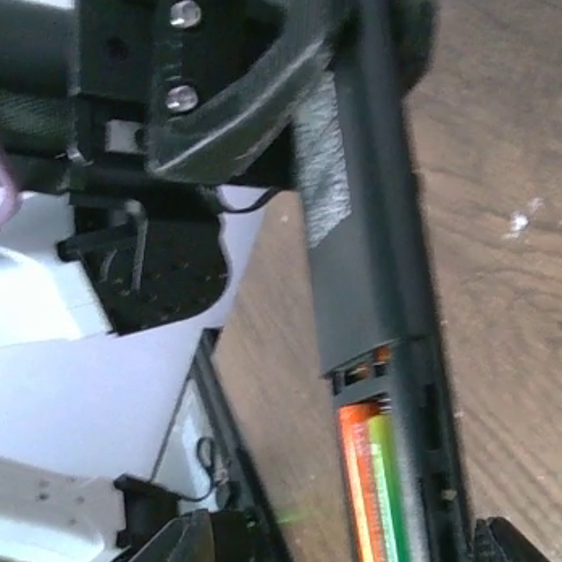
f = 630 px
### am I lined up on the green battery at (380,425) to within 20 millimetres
yes

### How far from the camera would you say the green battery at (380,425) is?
Roughly 111 millimetres from the viewpoint.

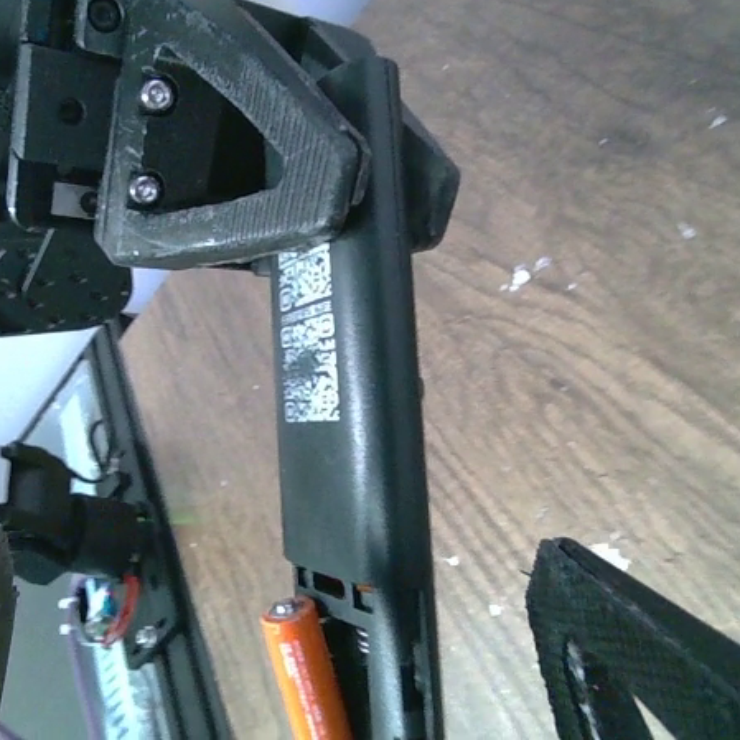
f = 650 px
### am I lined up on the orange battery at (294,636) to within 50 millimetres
yes

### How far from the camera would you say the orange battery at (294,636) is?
Roughly 110 millimetres from the viewpoint.

